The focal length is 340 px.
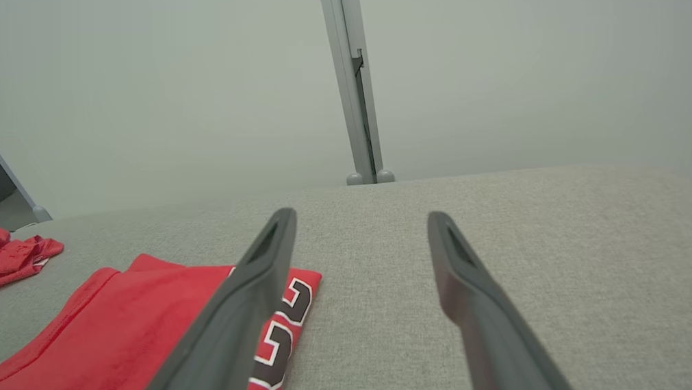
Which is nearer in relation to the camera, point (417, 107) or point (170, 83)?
point (417, 107)

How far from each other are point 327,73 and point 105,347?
56.7 cm

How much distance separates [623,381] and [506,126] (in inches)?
21.58

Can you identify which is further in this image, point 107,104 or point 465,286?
point 107,104

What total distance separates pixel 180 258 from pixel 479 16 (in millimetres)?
587

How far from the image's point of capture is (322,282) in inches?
11.67

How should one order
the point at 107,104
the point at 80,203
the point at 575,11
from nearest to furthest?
1. the point at 575,11
2. the point at 107,104
3. the point at 80,203

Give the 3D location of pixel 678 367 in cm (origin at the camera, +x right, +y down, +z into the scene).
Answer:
(20.0, 10.4, 17.8)

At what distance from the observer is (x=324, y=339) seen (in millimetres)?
245

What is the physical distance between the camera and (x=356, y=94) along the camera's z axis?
67.8 cm

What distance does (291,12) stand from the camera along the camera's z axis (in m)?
0.615

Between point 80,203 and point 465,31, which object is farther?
point 80,203

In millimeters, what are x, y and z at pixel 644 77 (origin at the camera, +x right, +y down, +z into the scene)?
(530, -209, 550)

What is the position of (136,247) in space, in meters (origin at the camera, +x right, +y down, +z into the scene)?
(-0.258, 0.064, 0.420)

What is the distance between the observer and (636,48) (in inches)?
20.95

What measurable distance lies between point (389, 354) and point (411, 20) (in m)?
0.558

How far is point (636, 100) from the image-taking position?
57.2 centimetres

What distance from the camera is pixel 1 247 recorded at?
0.461 metres

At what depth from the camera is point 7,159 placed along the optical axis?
0.929m

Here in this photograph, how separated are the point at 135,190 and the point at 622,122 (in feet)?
3.718

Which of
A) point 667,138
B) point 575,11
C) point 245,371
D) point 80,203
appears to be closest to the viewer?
point 245,371

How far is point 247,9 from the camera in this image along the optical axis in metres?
0.627

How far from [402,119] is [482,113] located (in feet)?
0.520
